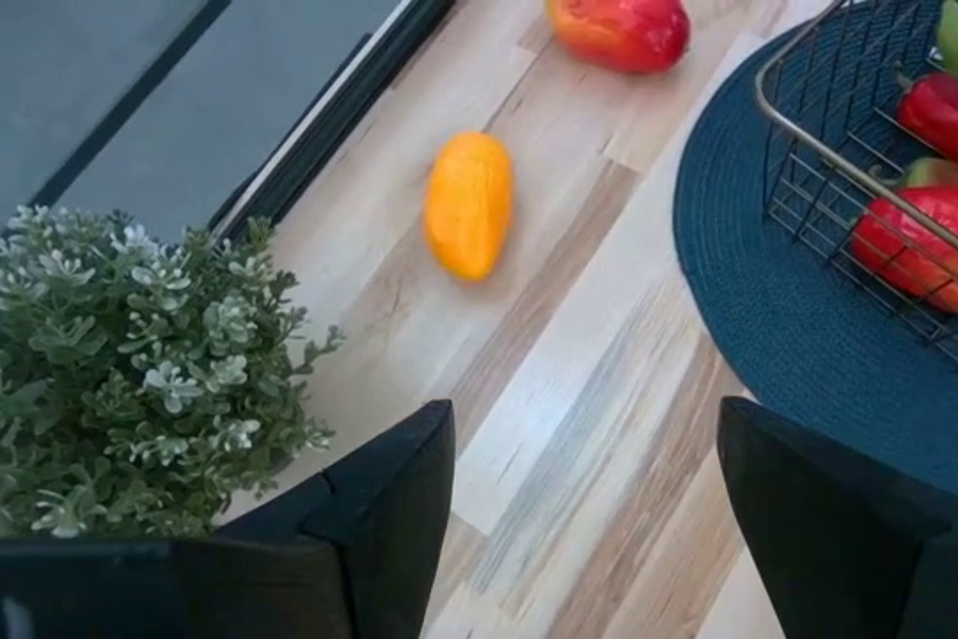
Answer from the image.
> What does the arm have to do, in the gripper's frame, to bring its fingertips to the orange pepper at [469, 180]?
5.4 cm to the left, 1.6 cm up and 29.7 cm forward.
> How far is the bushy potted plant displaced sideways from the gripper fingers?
17.1 cm to the left to line up with the bushy potted plant.
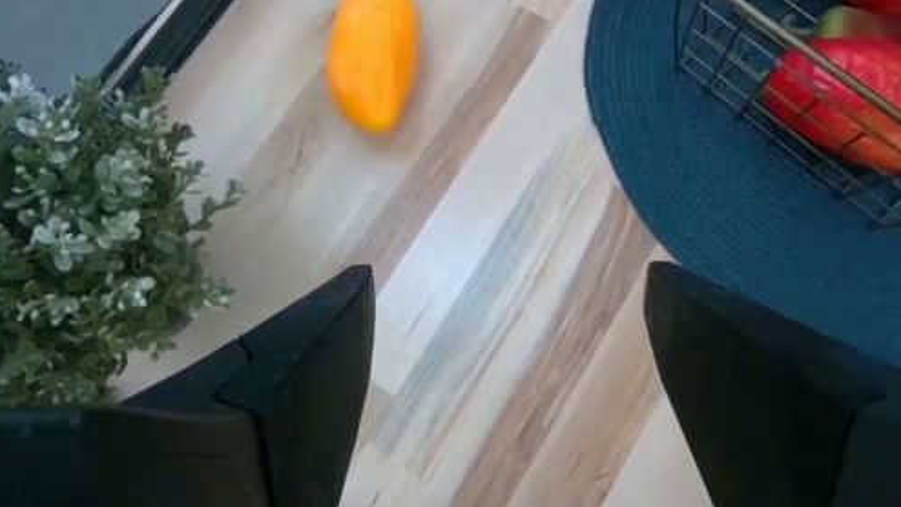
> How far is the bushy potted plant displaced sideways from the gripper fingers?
17.6 cm to the left to line up with the bushy potted plant.
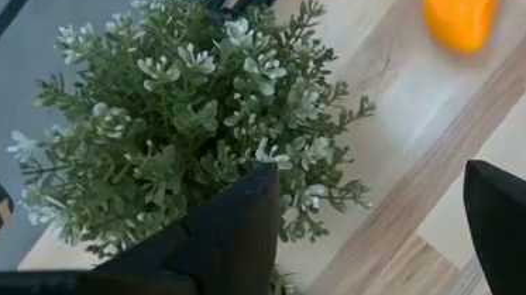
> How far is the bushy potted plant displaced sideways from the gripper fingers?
7.1 cm to the left to line up with the bushy potted plant.
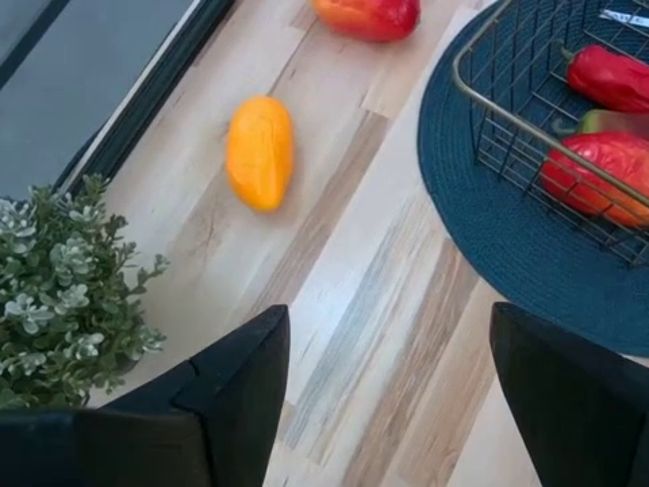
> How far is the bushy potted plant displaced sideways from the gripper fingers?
16.8 cm to the left to line up with the bushy potted plant.
